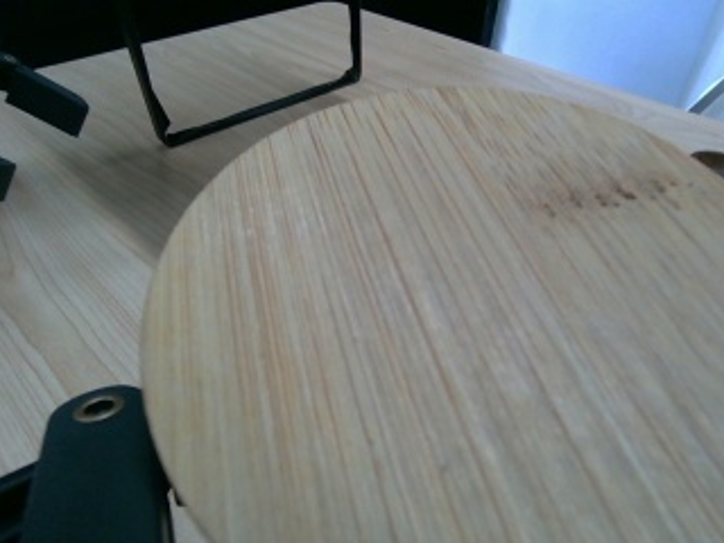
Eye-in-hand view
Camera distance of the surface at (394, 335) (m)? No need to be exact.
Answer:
0.06
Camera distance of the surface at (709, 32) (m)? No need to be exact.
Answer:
1.41
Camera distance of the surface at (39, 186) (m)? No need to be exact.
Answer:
0.35
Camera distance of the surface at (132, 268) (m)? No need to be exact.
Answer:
0.29
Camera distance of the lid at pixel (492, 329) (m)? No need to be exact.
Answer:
0.06
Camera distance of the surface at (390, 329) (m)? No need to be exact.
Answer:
0.06
